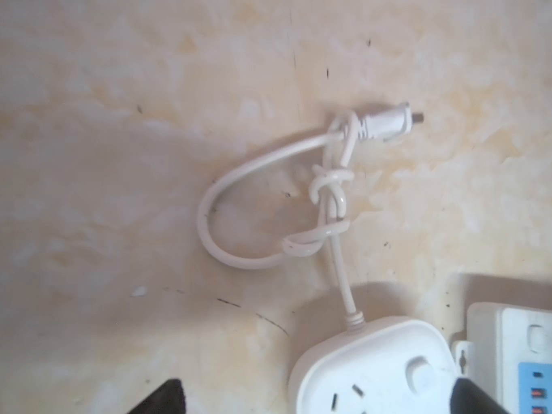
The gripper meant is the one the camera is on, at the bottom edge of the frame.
(1) I need the approach-axis distance from the fingertips to the long power strip at column 520, row 345. Use millimetres. Just the number.
Solution: 67
(2) Tell me if the long power strip at column 520, row 345 is further right than the fingers.
Solution: yes
